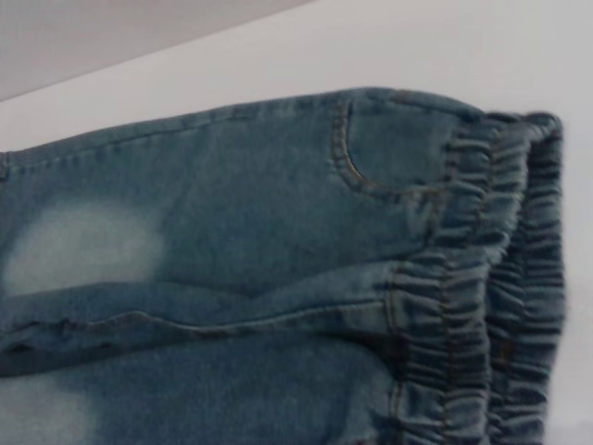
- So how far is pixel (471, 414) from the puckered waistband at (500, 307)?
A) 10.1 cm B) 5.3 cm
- B
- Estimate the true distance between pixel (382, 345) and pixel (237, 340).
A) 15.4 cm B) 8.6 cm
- B
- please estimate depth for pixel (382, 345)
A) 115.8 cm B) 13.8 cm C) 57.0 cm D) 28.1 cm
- D
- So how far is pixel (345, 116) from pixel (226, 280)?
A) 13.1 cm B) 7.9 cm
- A
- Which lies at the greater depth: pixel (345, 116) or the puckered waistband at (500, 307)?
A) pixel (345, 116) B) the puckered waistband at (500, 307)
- A
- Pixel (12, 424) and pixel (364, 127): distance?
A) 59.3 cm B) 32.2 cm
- B
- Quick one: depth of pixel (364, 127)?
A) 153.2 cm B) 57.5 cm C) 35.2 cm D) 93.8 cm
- C
